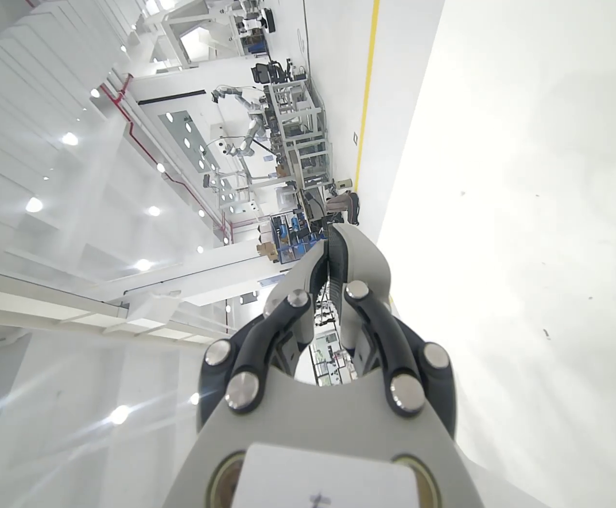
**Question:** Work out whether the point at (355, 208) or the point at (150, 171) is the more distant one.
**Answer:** point at (150, 171)

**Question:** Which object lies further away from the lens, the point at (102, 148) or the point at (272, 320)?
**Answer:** point at (102, 148)

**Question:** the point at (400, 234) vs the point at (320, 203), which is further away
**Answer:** point at (320, 203)

